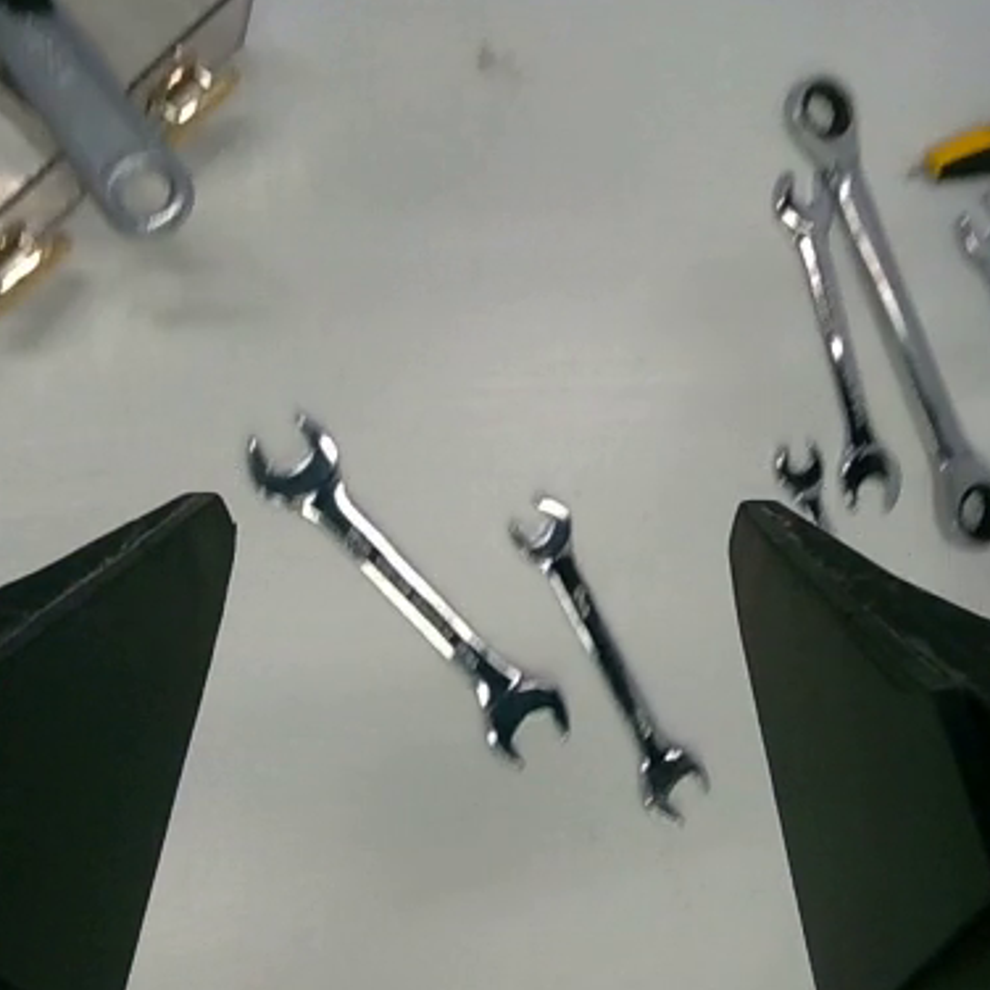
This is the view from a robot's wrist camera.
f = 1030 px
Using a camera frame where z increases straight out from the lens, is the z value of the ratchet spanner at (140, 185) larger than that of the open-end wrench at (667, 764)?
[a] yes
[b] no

b

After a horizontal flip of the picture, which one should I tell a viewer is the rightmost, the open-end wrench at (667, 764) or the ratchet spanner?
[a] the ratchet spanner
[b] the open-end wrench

a

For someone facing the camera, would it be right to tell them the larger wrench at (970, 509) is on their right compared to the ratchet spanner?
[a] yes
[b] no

b

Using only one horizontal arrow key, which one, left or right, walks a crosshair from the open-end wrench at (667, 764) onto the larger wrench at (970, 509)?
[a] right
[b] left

a

